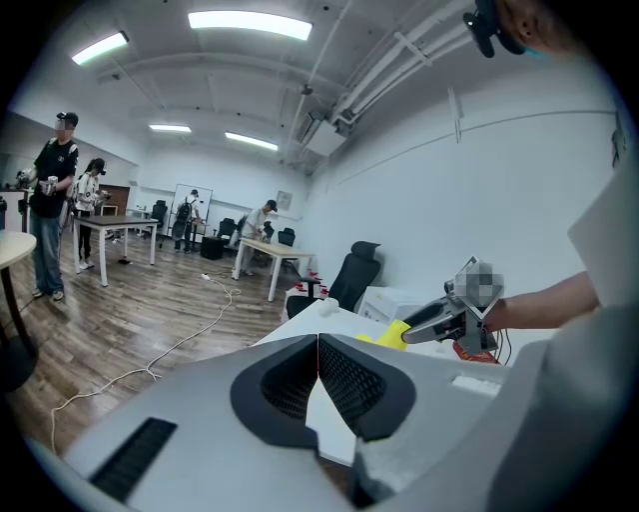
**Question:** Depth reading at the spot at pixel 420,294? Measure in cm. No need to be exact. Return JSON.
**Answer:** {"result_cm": 94}

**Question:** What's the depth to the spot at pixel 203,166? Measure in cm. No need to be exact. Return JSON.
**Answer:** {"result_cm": 348}

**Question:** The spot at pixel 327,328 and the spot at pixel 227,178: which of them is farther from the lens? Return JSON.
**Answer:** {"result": "spot at pixel 227,178"}

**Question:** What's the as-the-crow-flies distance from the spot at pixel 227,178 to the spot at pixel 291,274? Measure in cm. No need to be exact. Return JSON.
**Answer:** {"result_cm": 347}

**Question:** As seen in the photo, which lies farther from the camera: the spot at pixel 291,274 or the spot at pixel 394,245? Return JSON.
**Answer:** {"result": "spot at pixel 291,274"}

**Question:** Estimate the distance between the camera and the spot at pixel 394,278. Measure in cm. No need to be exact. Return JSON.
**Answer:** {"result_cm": 119}

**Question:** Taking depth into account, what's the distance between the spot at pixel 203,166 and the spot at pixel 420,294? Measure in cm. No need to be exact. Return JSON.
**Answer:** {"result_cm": 575}

